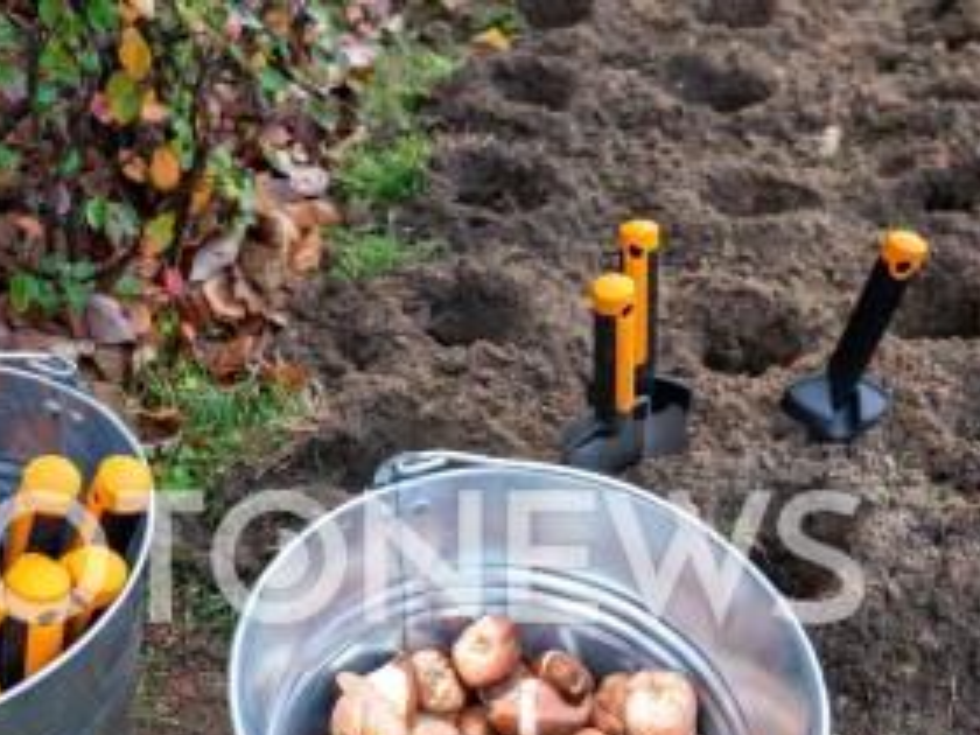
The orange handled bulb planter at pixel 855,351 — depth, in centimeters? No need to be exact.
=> 102 cm
